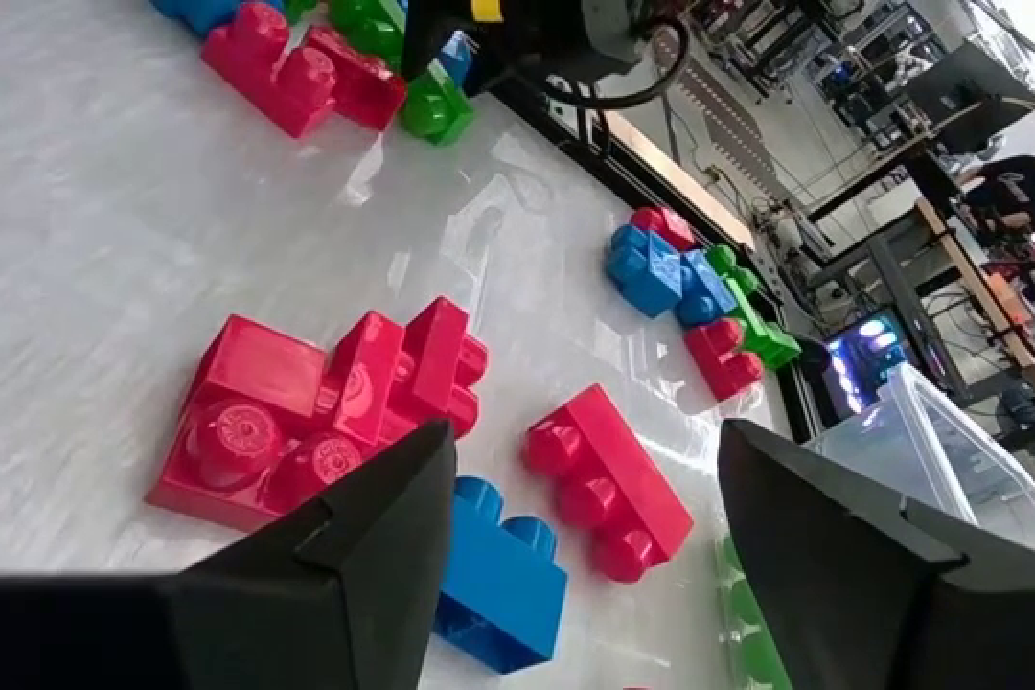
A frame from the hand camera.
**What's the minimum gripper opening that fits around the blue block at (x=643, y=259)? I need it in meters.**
0.074 meters.

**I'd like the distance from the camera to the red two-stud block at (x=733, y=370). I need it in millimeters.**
507 millimeters.

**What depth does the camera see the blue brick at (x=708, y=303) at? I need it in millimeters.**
524 millimeters.

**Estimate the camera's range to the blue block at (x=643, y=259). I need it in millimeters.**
487 millimeters.

